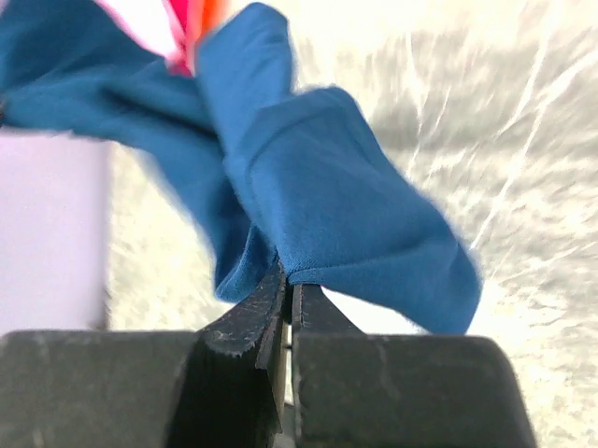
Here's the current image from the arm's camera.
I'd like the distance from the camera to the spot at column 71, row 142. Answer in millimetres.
Maybe 702 millimetres.
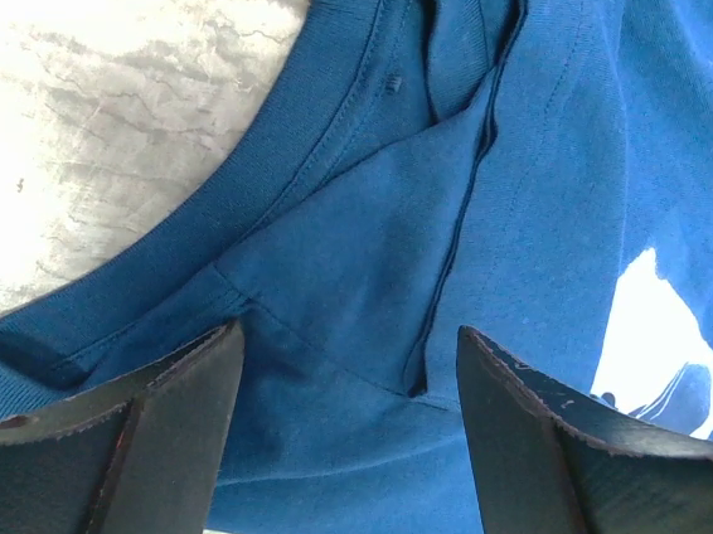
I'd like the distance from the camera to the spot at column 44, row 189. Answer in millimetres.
Maybe 118 millimetres.
